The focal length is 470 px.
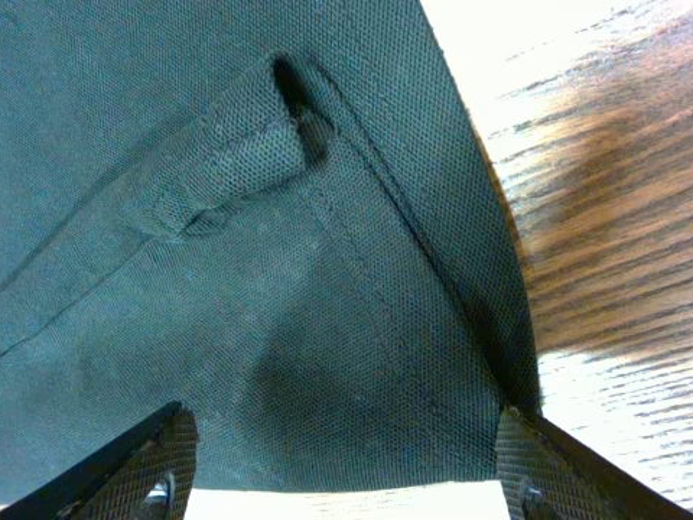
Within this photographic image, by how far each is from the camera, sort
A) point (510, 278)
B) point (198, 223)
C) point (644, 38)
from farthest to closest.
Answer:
point (198, 223)
point (510, 278)
point (644, 38)

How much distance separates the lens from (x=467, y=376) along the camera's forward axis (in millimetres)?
111

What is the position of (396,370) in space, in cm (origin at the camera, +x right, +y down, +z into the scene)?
(1.2, 2.7, 11.6)

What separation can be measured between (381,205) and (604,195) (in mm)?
46

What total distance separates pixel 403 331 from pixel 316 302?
0.92 inches

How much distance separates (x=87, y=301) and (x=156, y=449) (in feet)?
0.305

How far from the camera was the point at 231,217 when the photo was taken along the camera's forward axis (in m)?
0.123

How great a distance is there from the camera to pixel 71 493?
0.059 metres

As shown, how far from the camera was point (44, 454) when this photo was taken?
178mm

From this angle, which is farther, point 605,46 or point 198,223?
point 198,223

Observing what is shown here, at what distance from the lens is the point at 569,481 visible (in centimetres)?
6.7

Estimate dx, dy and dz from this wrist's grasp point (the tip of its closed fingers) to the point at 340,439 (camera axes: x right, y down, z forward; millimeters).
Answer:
(-1, 14, 33)

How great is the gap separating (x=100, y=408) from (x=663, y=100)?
18.2cm

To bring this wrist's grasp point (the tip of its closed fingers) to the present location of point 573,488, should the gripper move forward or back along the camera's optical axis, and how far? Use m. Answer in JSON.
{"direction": "back", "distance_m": 0.030}

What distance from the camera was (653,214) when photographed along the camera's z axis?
92 millimetres

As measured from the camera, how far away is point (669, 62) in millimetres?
83

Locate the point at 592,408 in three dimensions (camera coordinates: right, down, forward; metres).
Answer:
(0.058, 0.035, 0.109)

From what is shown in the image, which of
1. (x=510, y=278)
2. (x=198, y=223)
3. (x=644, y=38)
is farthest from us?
(x=198, y=223)

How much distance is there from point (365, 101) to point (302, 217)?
0.103ft

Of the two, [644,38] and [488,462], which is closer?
[644,38]

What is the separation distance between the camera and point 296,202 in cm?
11.5

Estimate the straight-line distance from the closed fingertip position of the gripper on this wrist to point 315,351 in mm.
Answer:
32

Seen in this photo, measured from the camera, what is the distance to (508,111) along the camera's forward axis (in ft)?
0.312

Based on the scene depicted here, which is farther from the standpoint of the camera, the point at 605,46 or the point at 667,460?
the point at 667,460

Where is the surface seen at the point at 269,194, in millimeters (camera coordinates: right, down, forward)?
(-19, -16, 117)

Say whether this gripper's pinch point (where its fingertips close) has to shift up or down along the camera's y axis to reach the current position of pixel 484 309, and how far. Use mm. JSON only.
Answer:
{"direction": "up", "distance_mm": 23}

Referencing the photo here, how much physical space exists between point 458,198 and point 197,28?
74 millimetres
